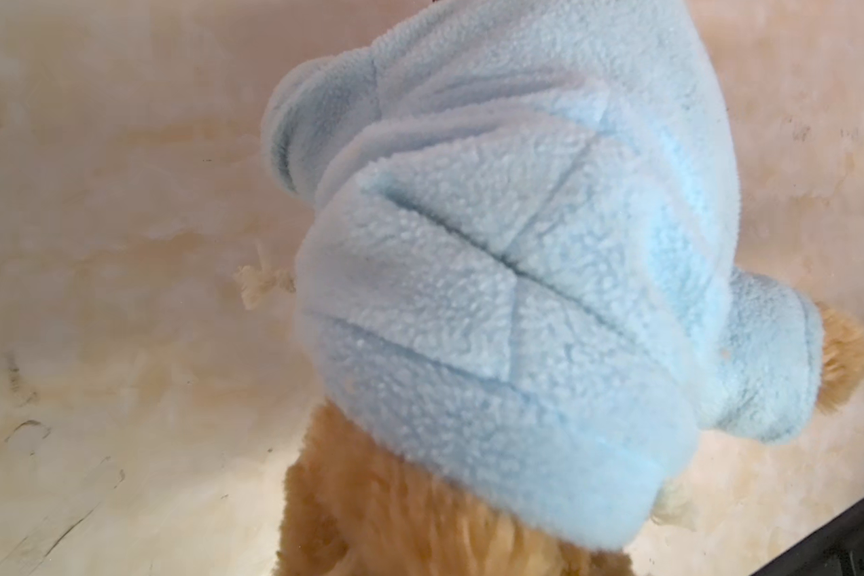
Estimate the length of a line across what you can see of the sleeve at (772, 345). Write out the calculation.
True span ≈ 4.4 cm
Opposite edges: (758, 439), (782, 284)
Span in the image = √((782 − 758)² + (439 − 284)²) = 157 px
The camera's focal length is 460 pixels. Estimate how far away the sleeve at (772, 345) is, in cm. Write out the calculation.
Distance = focal length × true span ÷ span in the image = 460 × 4.4 ÷ 157 = 12.9 cm
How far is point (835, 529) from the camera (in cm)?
36.8
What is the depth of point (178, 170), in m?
0.23
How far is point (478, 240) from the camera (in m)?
0.07
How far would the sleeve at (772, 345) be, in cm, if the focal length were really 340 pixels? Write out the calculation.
Distance = focal length × true span ÷ span in the image = 340 × 4.4 ÷ 157 = 9.5 cm
